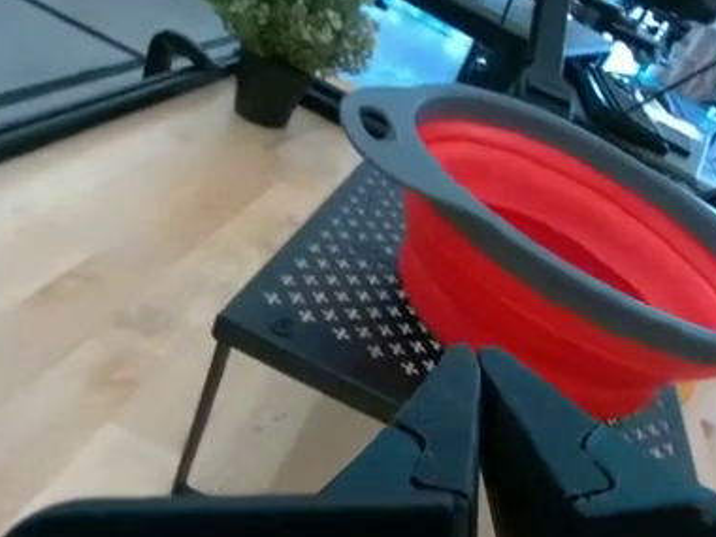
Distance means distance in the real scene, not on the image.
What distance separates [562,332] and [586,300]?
0.022m

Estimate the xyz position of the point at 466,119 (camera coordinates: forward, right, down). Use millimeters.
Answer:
(326, 59, -81)

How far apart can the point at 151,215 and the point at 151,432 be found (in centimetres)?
20.9

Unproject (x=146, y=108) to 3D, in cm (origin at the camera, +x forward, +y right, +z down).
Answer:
(63.8, -21.3, -16.3)

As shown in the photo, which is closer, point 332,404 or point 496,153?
point 496,153

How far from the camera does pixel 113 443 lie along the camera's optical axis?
1.096 ft

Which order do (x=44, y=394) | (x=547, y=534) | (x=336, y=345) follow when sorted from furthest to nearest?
(x=44, y=394) > (x=336, y=345) > (x=547, y=534)

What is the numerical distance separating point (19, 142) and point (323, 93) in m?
0.408

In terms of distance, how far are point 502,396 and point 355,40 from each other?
601mm

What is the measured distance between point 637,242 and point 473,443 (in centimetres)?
30.3

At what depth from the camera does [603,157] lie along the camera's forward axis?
344 millimetres

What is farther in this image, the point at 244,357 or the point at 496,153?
the point at 244,357

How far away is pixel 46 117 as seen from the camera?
0.524 m

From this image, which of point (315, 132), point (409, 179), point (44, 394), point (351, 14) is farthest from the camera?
point (315, 132)

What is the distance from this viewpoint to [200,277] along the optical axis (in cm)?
46.3

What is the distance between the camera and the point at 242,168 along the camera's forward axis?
61.3 cm

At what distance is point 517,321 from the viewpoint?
0.710 feet

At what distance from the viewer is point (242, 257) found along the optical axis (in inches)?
19.75

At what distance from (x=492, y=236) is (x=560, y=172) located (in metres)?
0.175

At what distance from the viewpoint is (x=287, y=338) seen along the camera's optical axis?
0.789 feet

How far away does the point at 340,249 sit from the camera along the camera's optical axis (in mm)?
303

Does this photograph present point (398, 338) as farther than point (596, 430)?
Yes

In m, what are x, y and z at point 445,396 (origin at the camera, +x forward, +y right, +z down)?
(0.082, 0.012, 0.017)
